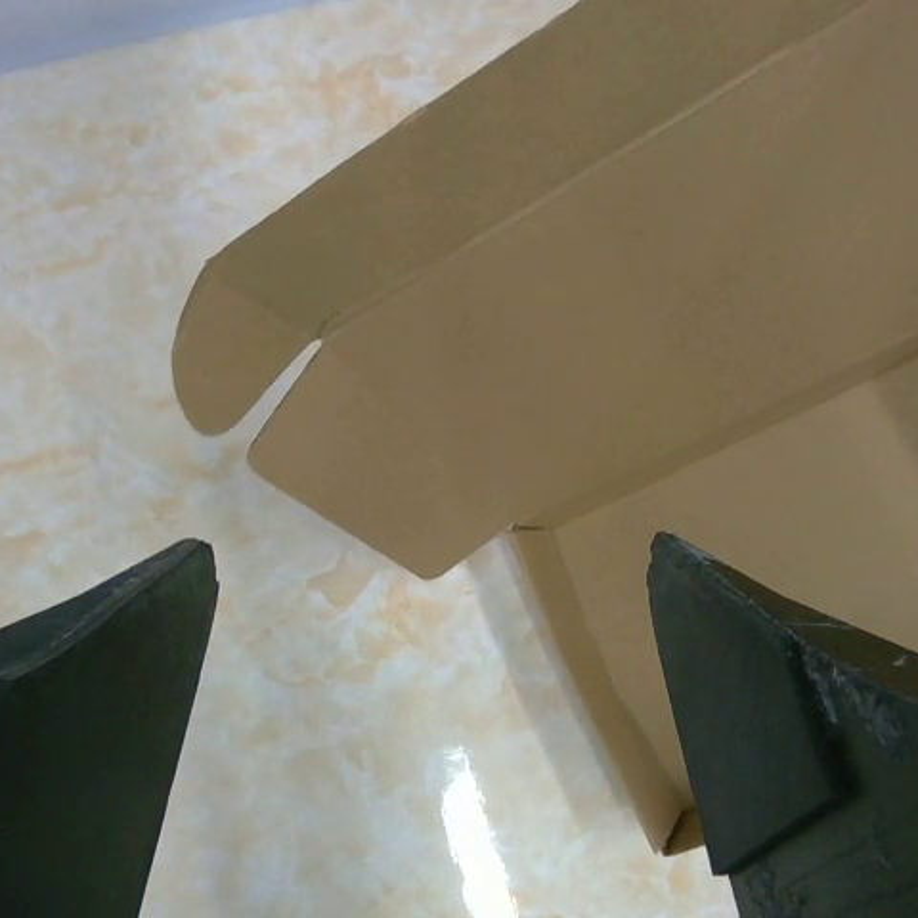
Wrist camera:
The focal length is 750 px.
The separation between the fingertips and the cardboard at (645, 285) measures 208 millimetres.
